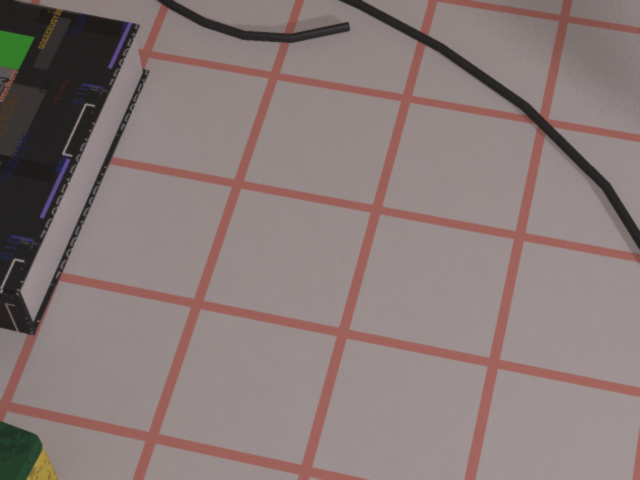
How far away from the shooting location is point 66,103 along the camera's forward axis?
1.637 feet

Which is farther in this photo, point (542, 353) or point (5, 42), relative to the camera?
point (5, 42)

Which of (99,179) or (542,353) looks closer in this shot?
(542,353)

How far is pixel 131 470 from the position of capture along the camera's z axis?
1.484 ft

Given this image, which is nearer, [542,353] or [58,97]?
[542,353]

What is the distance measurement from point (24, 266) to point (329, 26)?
0.517 ft

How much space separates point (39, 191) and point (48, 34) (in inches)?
2.74

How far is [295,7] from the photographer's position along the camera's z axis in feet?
1.82

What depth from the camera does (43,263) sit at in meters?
0.48

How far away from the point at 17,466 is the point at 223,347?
0.09 metres

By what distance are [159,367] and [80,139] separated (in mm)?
84

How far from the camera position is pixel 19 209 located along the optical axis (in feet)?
1.56

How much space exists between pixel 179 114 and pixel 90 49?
0.04 m

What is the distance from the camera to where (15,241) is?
468mm

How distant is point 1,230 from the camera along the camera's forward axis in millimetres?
471

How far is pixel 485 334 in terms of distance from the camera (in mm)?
474

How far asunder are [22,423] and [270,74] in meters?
0.16

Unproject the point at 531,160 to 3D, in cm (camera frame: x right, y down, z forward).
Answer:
(7.6, -2.9, 51.2)

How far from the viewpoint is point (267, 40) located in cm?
54.4

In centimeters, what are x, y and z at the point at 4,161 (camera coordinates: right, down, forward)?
(-10.8, -2.7, 48.6)

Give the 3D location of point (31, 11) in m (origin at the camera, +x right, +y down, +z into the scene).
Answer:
(-0.106, -0.084, 0.523)
